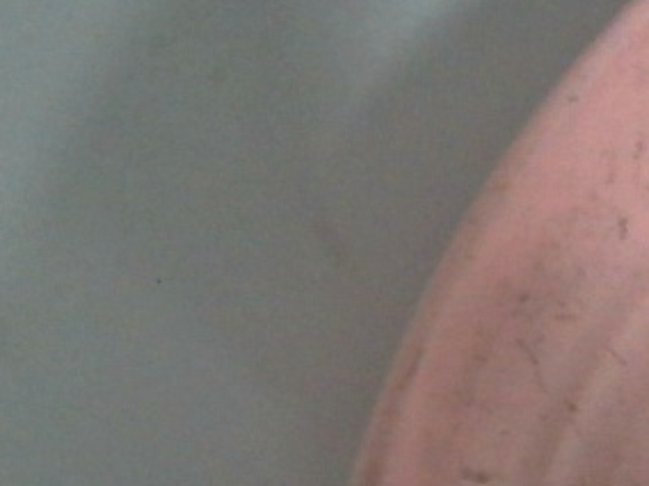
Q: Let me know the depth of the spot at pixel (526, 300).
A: Maybe 0.105 metres.
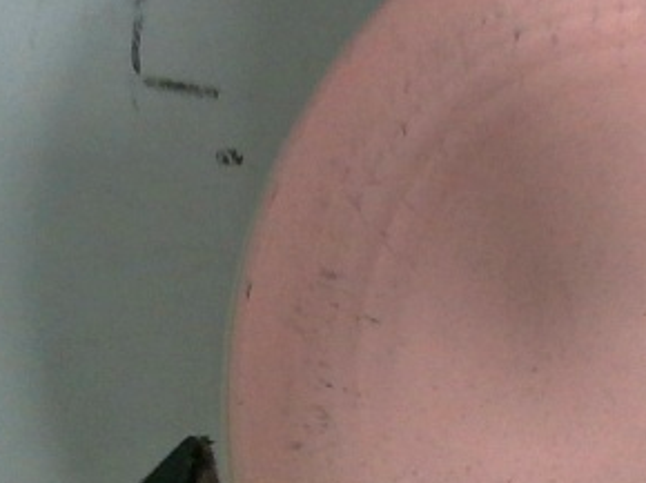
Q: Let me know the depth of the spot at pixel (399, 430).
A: Maybe 0.185 metres.
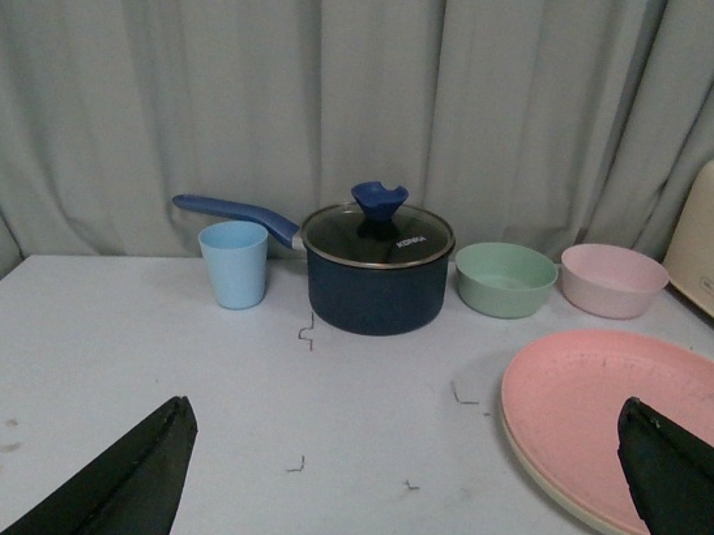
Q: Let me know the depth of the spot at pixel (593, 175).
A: Maybe 0.626 metres.
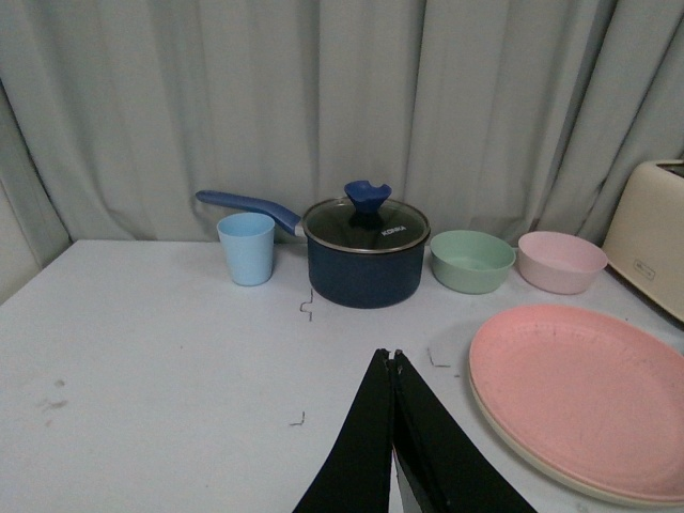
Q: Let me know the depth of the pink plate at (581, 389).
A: Maybe 0.430 metres.
